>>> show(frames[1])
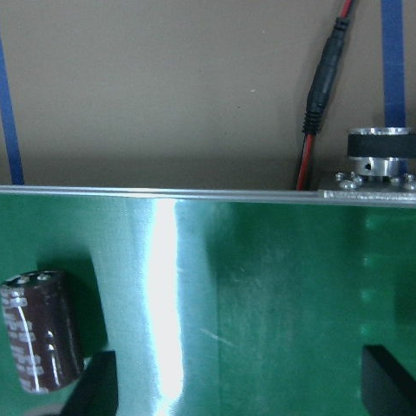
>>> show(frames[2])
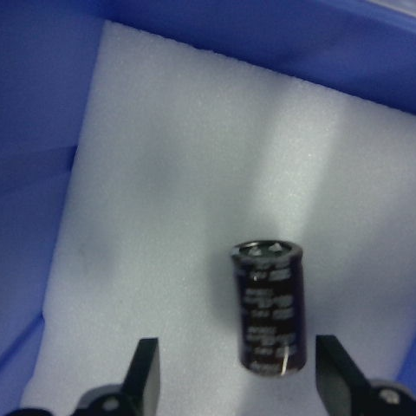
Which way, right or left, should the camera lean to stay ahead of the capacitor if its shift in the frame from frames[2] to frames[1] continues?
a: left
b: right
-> a
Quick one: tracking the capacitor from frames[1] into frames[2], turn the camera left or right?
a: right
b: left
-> a
